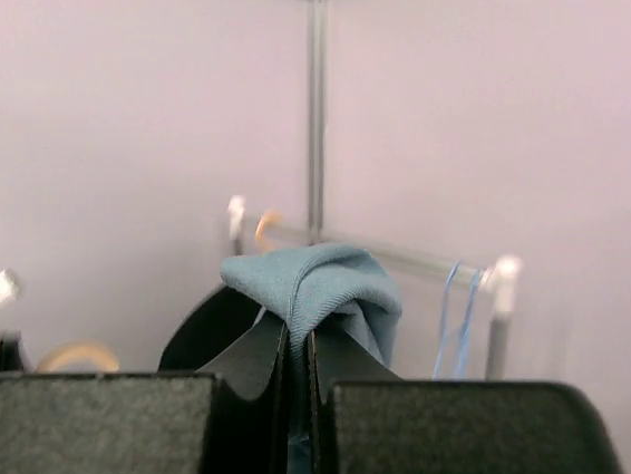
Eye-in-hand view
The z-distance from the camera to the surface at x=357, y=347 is 9.5 cm.
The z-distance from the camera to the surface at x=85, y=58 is 64.4 cm.
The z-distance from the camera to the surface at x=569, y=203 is 64.1 cm.
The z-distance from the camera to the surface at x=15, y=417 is 3.2 cm.
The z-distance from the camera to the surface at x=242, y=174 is 88.0 cm.
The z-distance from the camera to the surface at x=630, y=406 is 62.5 cm.
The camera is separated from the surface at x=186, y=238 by 82.8 cm.
